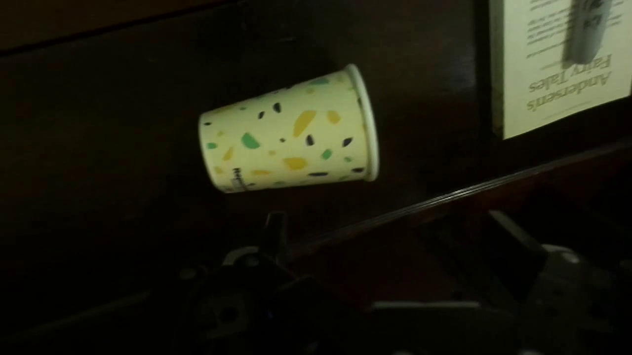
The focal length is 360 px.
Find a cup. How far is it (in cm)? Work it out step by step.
Location: (288, 135)
Edges: (202, 157), (374, 120)
Size in the image = sqrt((374 - 202)^2 + (157 - 120)^2) = 176 px
True size: about 11.0 cm
Depth = focal length * true size / size in the image = 360 * 11.0 / 176 = 22.5 cm
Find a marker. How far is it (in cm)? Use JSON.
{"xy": [589, 34], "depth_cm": 28.7}
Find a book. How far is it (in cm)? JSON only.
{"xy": [545, 73], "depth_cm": 31.3}
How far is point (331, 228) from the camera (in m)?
0.368
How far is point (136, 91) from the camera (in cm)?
26.1
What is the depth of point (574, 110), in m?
0.343
